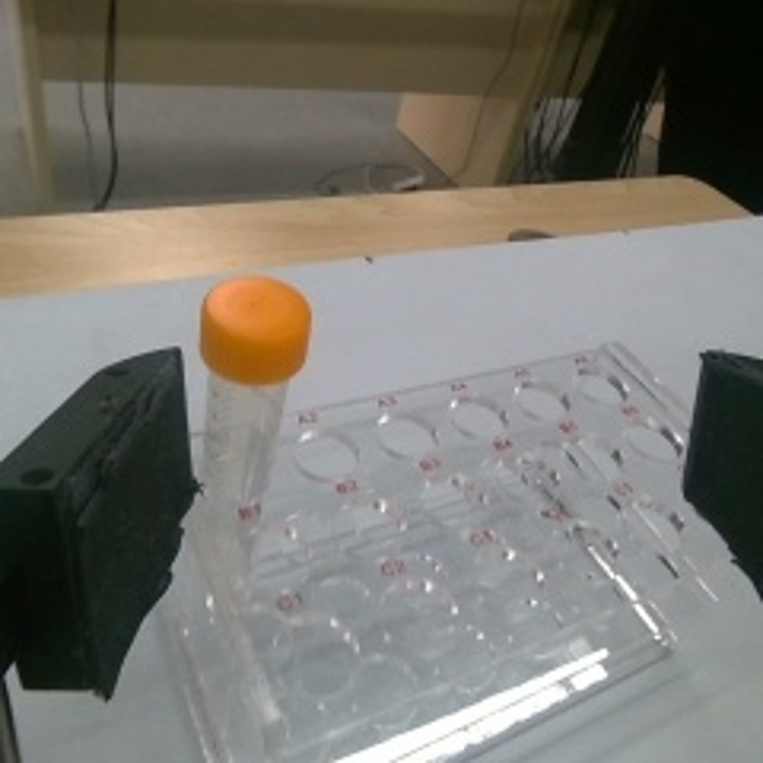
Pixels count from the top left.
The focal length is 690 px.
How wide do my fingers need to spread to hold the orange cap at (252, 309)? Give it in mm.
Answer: 20
